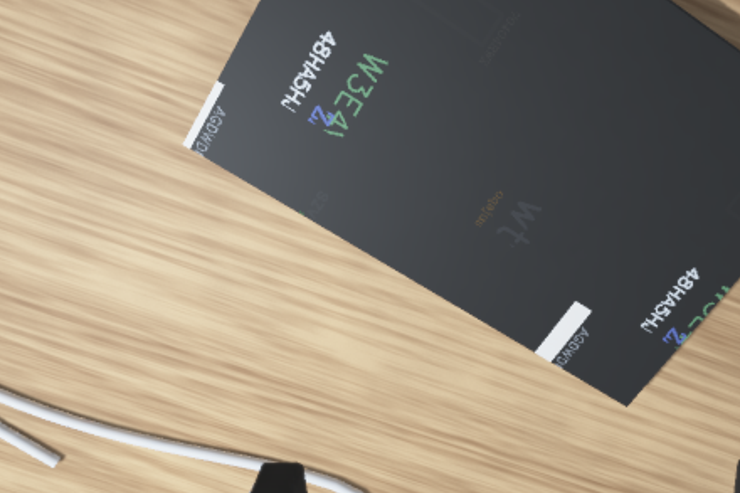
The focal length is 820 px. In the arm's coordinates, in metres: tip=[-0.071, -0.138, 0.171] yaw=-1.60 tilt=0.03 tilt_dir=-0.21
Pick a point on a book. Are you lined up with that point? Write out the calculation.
Book: pixel (518, 135)
Going straight down, the gripper lands at: (510, 128)
Offset right in the image ≈ 0.004 m
Offset up in the image ≈ -0.003 m
Image right, in the arm's axes = (cos(yaw), sin(yaw)) = (cos(-1.60), sin(-1.60)) = (-0.029, -1.000)
Image up, in the arm's axes = (-sin(yaw), cos(yaw)) = (1.000, -0.029)
Move = offset right × image right + offset up × image up = 0.004 × (-0.029, -1.000) + (-0.003) × (1.000, -0.029) = (-0.003, -0.004) m
New position = tip + move = (-0.071, -0.138) + (-0.003, -0.004) = (-0.074, -0.142) m
Length of the move = √((-0.003)² + (-0.004)²) = 0.005 m
Lined up (within 0.02 m)? 0.005 < 0.02, so yes
